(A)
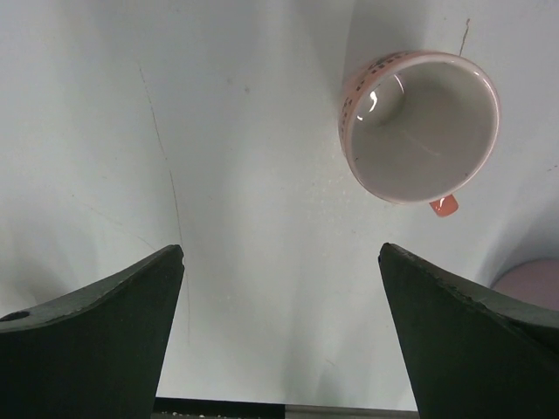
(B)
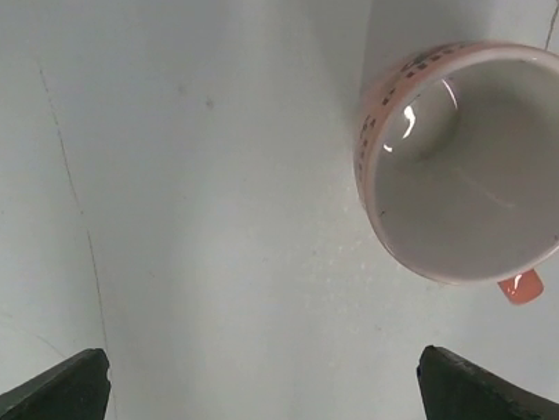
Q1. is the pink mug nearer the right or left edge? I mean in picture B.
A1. right

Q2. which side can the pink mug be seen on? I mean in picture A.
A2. right

